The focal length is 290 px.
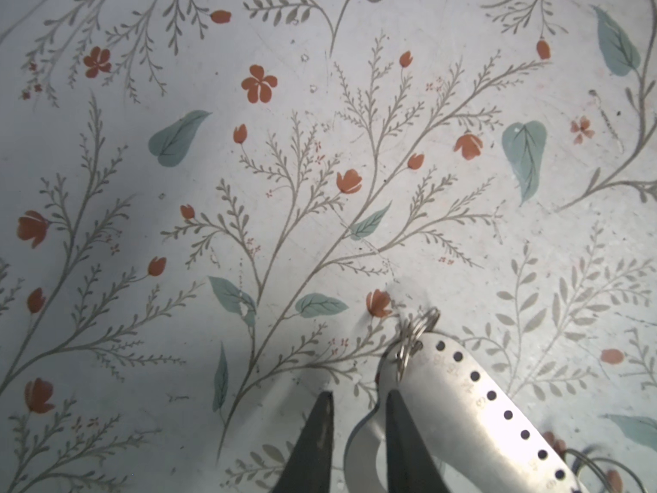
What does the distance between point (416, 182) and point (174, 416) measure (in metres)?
0.15

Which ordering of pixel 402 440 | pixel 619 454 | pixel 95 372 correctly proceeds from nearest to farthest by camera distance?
pixel 402 440
pixel 619 454
pixel 95 372

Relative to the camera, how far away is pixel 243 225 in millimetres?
139

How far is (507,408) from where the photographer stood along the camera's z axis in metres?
0.12

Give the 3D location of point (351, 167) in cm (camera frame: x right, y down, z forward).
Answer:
(1.1, -3.4, 13.2)

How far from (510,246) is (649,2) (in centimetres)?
11.9

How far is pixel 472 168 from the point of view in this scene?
0.12 metres

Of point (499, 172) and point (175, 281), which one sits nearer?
point (499, 172)

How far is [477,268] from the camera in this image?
0.12 m

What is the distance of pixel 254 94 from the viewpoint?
139 millimetres

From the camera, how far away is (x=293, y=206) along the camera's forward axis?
135mm

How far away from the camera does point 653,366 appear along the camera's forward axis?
11.0 cm

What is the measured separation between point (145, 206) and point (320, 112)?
3.64 inches

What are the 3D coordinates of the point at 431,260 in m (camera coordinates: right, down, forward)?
(0.046, 0.006, 0.126)

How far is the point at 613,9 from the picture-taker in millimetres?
115

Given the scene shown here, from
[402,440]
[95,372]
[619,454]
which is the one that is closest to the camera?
[402,440]

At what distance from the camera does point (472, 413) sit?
12.1cm

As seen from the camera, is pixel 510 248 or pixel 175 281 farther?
pixel 175 281

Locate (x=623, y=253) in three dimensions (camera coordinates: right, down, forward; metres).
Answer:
(0.128, 0.003, 0.113)

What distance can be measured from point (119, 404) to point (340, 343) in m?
0.11

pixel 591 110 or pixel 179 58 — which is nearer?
pixel 591 110

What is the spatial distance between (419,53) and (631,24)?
3.70 inches

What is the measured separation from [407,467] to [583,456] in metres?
0.11
